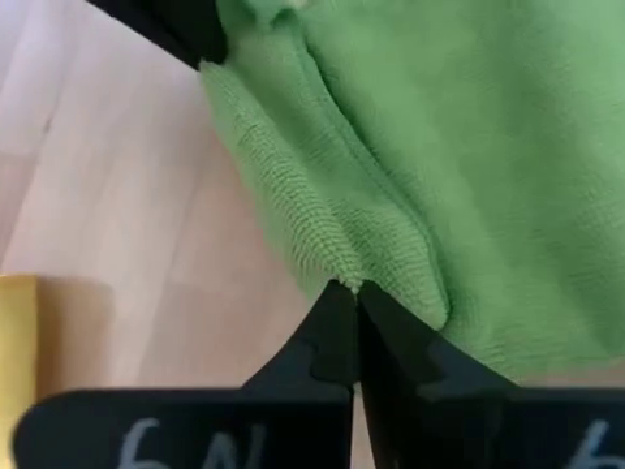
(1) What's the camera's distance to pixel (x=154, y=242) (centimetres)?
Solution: 15.7 cm
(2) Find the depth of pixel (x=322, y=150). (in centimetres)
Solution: 13.2 cm
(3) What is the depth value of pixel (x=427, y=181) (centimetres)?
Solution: 12.5 cm
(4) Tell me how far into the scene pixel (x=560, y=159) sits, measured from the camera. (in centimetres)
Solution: 11.3 cm
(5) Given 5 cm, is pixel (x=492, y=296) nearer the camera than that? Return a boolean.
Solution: false
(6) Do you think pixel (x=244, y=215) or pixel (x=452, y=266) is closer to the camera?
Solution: pixel (x=452, y=266)
